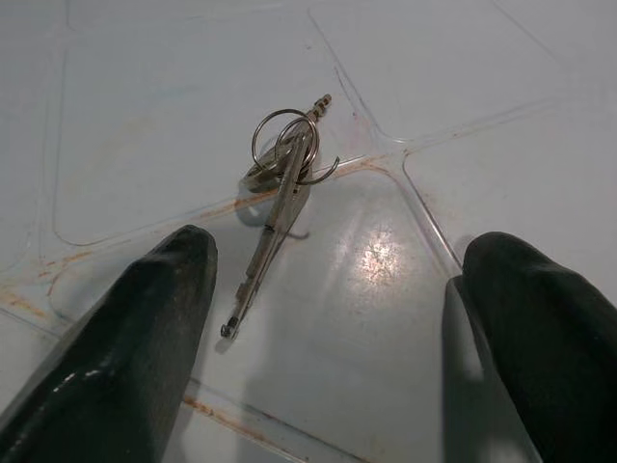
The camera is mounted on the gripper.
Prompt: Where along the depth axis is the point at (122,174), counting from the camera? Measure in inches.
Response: 4.9 inches

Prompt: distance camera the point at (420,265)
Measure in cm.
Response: 11.1 centimetres

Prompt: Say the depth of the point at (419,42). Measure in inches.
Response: 6.5 inches

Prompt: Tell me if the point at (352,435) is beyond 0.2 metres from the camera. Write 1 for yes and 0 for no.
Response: 0

